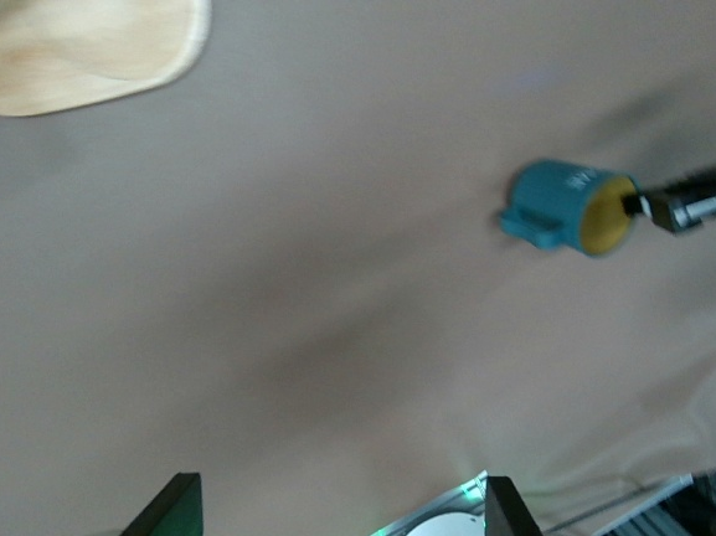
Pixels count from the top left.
need to line up on the cup, how much each way
7 in to the right, then 5 in up

Robot, is the cutting board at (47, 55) under 30 in from your finger tips? (Y/N)
Y

how far do the fingers have to go forward to get to the cup
11 in

